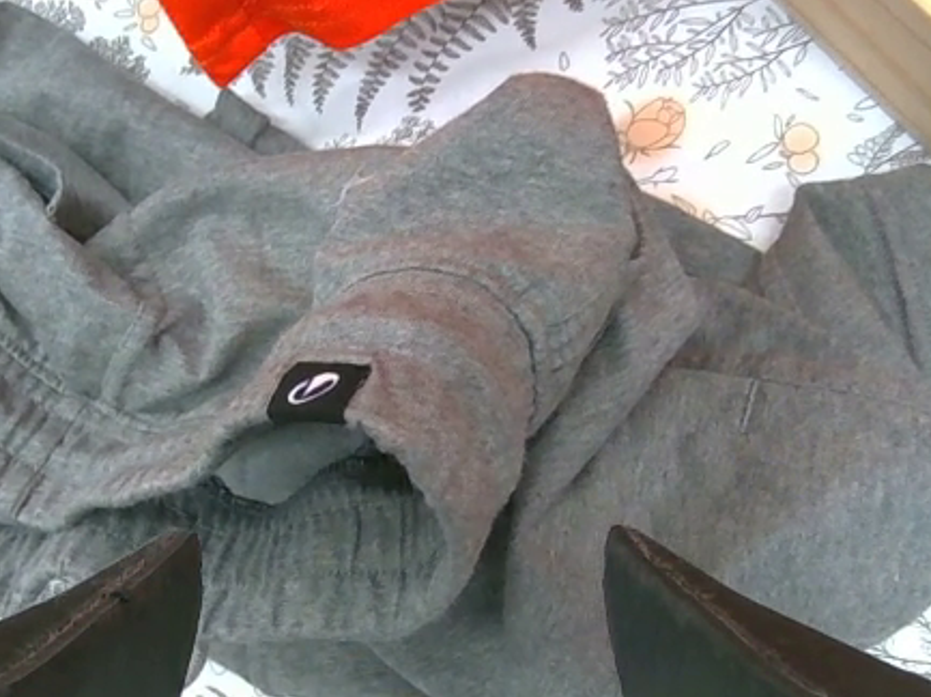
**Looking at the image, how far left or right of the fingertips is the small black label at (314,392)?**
1.6cm to the left.

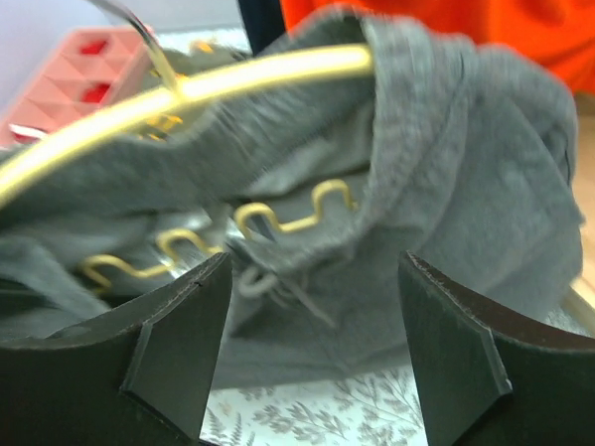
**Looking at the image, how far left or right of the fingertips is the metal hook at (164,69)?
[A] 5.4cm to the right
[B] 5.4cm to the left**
B

